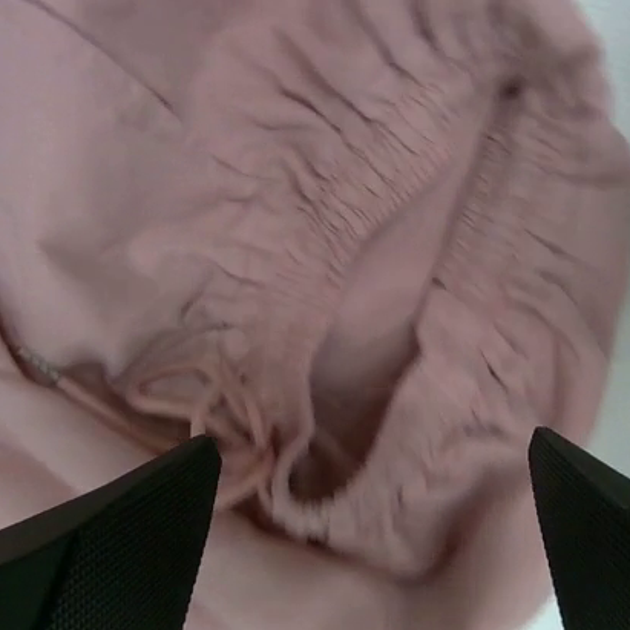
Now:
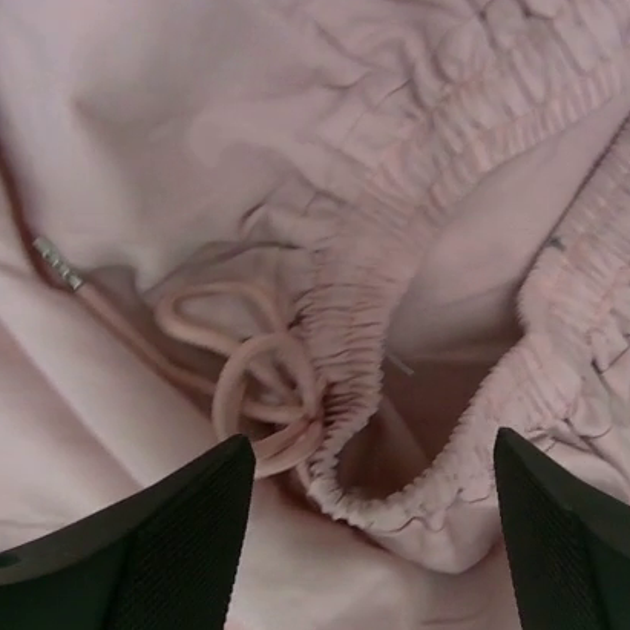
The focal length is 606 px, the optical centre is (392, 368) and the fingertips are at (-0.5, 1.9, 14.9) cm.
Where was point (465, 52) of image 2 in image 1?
[329, 156]
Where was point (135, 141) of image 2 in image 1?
[89, 265]
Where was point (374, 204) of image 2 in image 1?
[286, 281]
